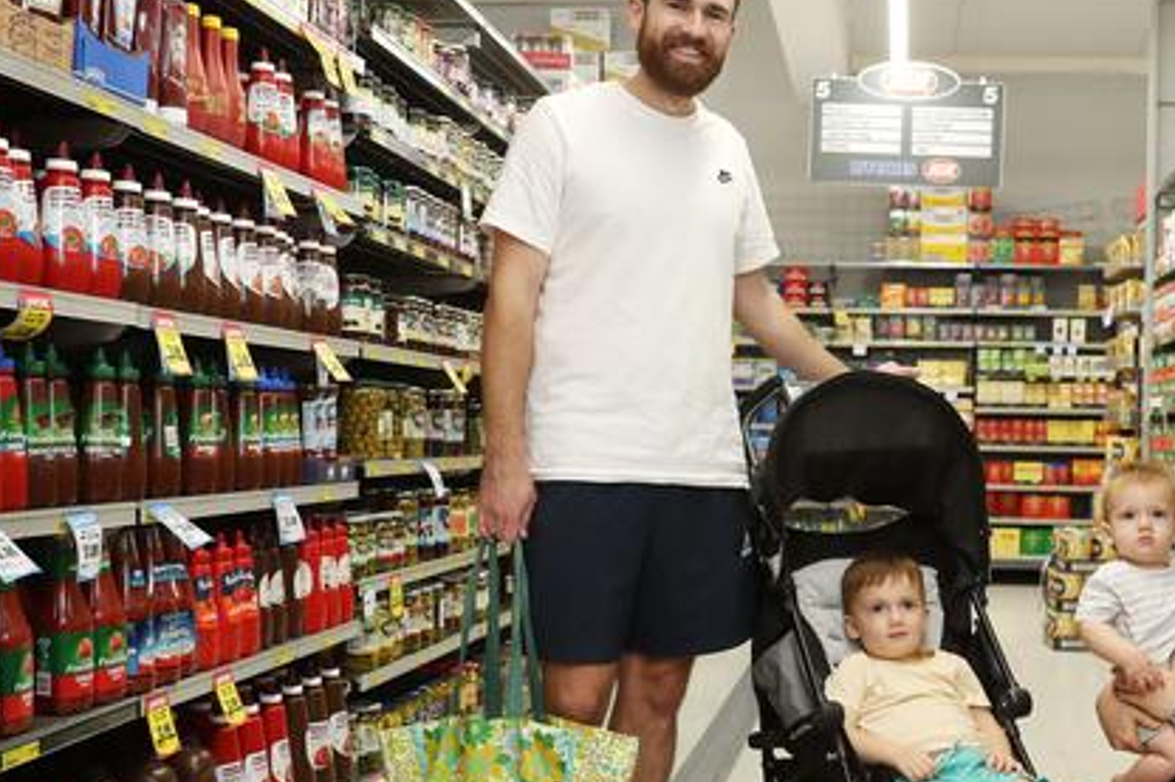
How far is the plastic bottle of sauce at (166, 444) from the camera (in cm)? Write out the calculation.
Endpoints: (166, 376), (163, 498)
Real size ≈ 23.9 cm
Size in pixels = √((166 − 163)² + (498 − 376)²) = 122 px
Focal length ≈ 1380 px
Distance = focal length × real size / size in pixels = 1380 × 23.9 / 122 = 270.3 cm
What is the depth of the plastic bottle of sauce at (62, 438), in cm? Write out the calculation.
Endpoints: (62, 355), (67, 505)
Real size ≈ 25.6 cm
Size in pixels = √((67 − 62)² + (505 − 355)²) = 150 px
Distance = focal length × real size / size in pixels = 1380 × 25.6 / 150 = 235.5 cm
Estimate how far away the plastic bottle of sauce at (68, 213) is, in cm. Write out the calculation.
Endpoints: (61, 151), (68, 290)
Real size ≈ 23.6 cm
Size in pixels = √((68 − 61)² + (290 − 151)²) = 139 px
Distance = focal length × real size / size in pixels = 1380 × 23.6 / 139 = 234.3 cm
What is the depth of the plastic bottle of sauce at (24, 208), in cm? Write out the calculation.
Endpoints: (23, 149), (28, 284)
Real size ≈ 21.8 cm
Size in pixels = √((28 − 23)² + (284 − 149)²) = 135 px
Distance = focal length × real size / size in pixels = 1380 × 21.8 / 135 = 222.8 cm
